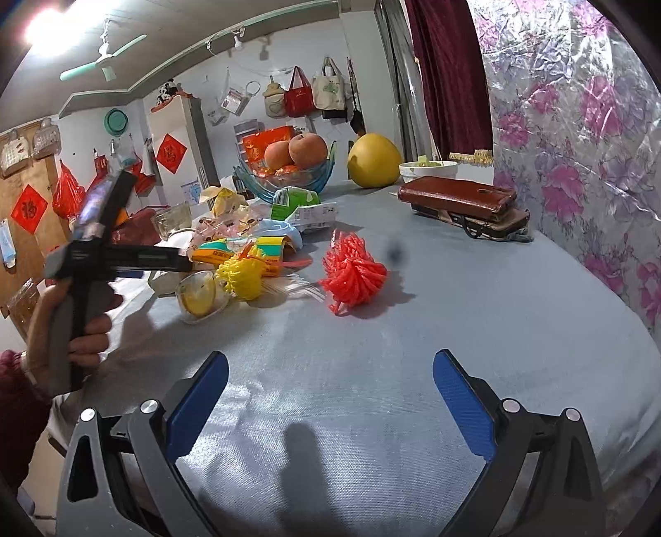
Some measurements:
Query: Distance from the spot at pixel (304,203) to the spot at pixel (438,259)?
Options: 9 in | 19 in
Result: 9 in
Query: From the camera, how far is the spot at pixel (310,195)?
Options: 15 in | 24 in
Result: 15 in
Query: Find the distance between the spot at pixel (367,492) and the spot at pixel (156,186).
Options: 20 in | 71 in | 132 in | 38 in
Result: 132 in
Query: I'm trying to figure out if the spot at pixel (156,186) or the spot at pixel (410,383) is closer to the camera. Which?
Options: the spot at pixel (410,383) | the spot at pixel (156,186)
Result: the spot at pixel (410,383)
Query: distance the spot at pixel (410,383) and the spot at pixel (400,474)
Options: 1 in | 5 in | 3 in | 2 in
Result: 2 in
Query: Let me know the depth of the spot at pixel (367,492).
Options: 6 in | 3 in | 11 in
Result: 3 in
